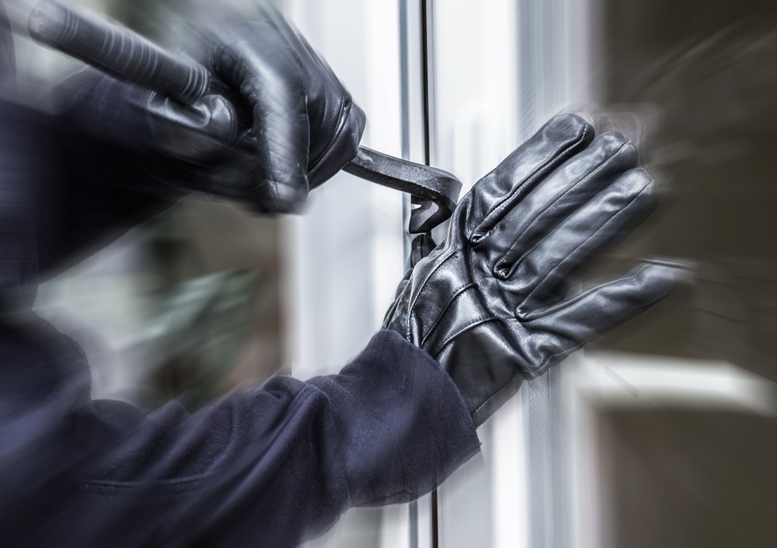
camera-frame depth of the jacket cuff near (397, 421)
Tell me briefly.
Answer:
The jacket cuff near (397, 421) sits about 429 mm away.
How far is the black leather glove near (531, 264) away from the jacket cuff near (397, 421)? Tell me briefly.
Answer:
Roughly 139 mm.
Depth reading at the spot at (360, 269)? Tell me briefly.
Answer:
Estimated at 529 mm.
